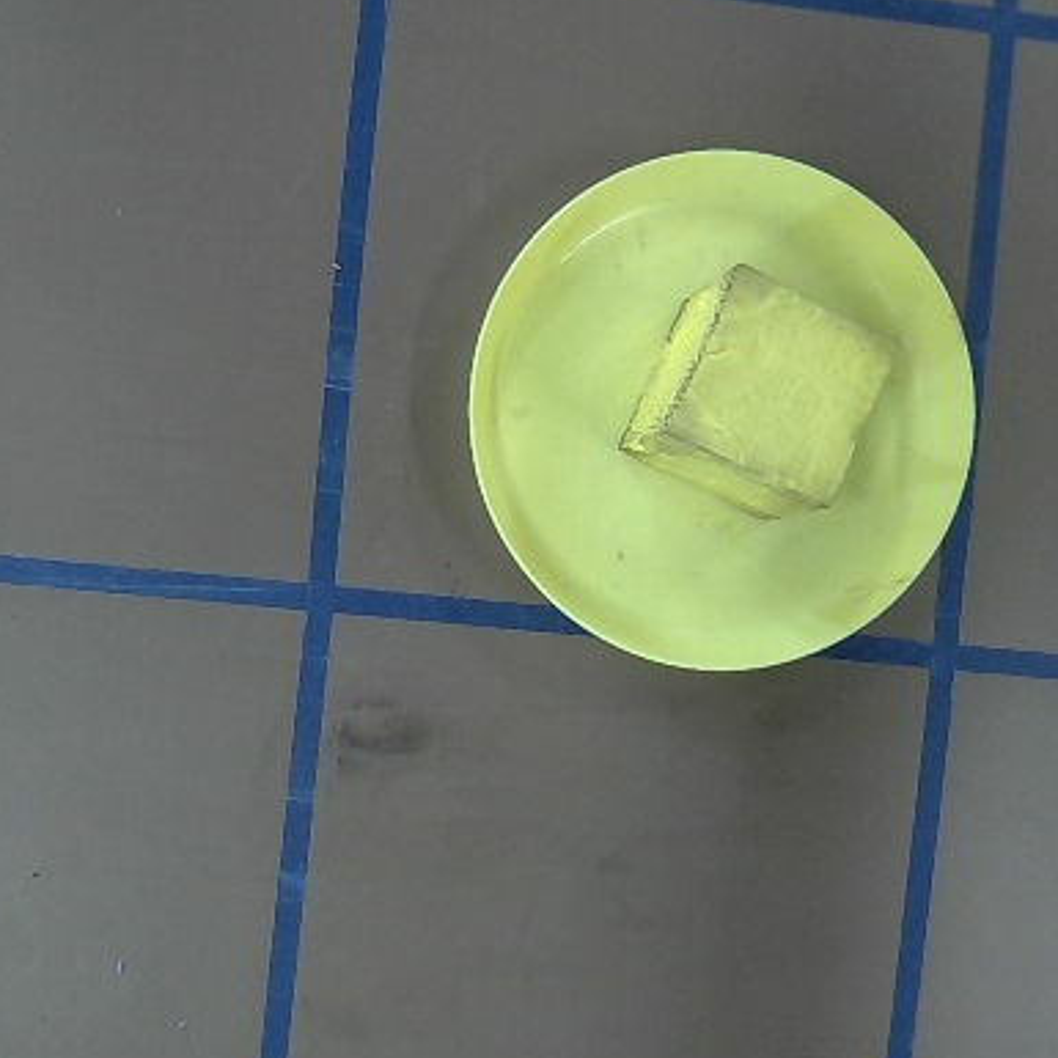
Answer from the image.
The width of the yellow plate is 18.2 centimetres.
The camera sees the yellow plate at a depth of 46.9 centimetres.
